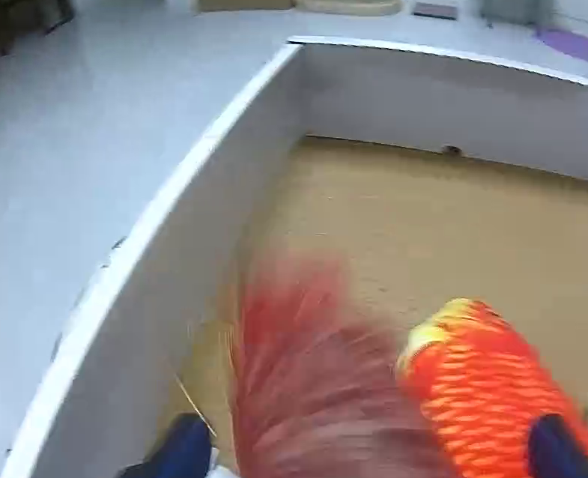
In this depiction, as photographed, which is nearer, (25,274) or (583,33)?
(25,274)

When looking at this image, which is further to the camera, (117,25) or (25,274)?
(117,25)

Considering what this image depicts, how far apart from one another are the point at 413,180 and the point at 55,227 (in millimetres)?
1254

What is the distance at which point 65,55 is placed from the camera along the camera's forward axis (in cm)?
250.4

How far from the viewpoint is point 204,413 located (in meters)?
0.245

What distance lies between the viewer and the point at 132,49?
7.595 feet

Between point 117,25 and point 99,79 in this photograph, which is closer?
point 99,79

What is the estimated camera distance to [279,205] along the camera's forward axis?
36.9cm

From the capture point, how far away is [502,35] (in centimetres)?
207.1

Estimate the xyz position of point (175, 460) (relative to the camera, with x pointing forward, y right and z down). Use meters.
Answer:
(0.090, -0.027, 0.047)

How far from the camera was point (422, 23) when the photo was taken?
7.232ft

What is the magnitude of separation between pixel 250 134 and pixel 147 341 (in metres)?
0.172

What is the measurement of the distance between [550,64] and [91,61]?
2388mm

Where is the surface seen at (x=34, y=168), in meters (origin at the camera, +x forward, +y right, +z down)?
(1.575, -1.011, -0.297)

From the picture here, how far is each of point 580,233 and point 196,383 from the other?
0.308m

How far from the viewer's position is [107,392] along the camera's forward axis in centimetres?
20.4

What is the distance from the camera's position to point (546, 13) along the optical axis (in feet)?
6.980

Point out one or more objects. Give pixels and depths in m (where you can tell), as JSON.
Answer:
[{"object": "red fringed plush", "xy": [329, 455]}, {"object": "white box", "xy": [151, 260], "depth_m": 0.244}, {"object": "orange fish plush", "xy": [496, 402]}]
